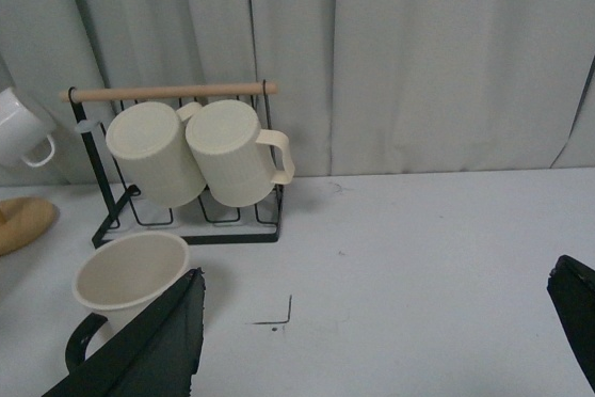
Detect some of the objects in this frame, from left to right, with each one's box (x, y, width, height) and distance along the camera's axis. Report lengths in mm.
black wire dish rack: [63, 81, 221, 167], 535 mm
white mug: [73, 232, 117, 105], 390 mm
white mug: [106, 101, 100, 107], 413 mm
white mug: [186, 100, 108, 107], 414 mm

